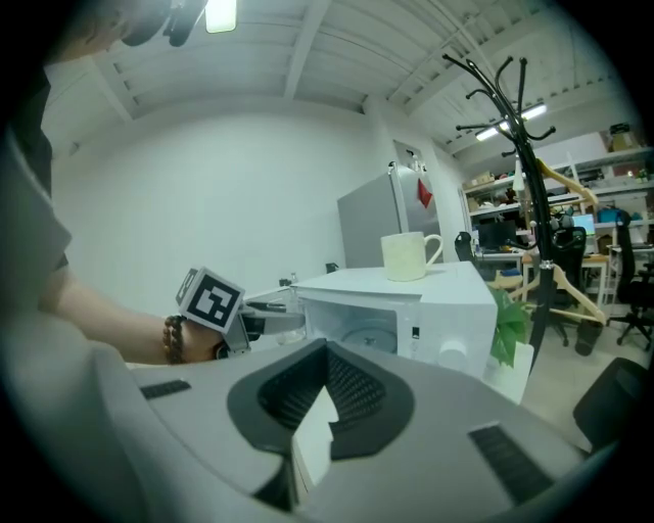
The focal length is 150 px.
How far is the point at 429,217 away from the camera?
33.31 inches

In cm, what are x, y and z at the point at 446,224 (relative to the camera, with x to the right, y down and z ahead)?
(146.9, -44.0, 158.1)

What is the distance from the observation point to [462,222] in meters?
2.174

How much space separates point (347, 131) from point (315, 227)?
115.9cm

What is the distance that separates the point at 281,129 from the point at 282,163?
388 mm

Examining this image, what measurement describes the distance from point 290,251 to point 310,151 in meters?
0.900

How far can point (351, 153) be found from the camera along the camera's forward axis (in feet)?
4.367

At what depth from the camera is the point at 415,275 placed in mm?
264

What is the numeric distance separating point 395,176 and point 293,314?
814 millimetres

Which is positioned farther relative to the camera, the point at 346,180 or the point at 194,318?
the point at 346,180

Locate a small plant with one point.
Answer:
[508, 332]

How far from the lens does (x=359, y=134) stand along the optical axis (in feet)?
4.554

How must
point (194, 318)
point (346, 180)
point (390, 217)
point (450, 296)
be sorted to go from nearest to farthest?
point (194, 318), point (450, 296), point (390, 217), point (346, 180)

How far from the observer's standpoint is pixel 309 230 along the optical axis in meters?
1.163

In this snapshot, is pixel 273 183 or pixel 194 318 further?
pixel 273 183

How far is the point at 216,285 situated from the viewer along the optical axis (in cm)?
16.8

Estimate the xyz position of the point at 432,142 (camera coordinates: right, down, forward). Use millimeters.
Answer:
(1911, -2111, 2024)

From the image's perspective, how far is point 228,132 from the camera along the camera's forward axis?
0.926 m
